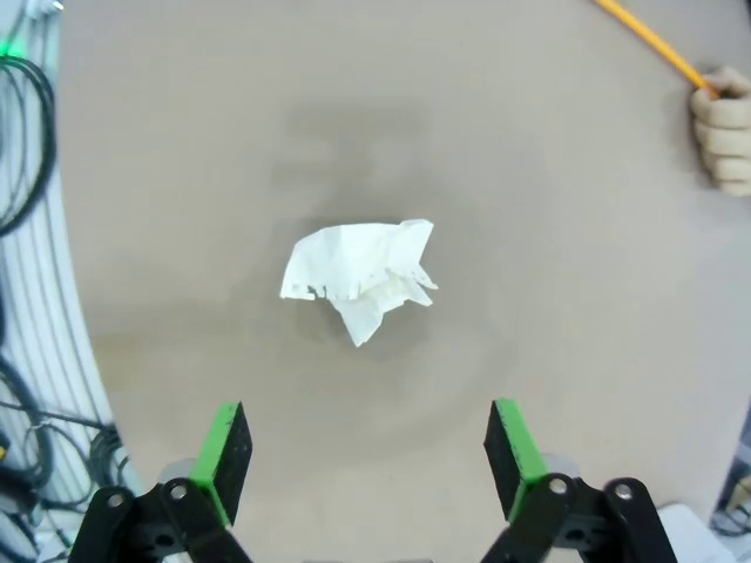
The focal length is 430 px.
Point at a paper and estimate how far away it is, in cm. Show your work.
Position in the image: (360, 266)
Edge pixels: (280, 291), (430, 279)
Apparent size = √((430 - 280)² + (291 - 279)²) = 150 px
True size ≈ 8.1 cm
Depth = focal length × true size / apparent size = 430 × 8.1 / 150 = 23.2 cm
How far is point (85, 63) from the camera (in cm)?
20.7
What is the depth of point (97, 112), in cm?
21.7
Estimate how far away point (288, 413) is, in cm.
27.5
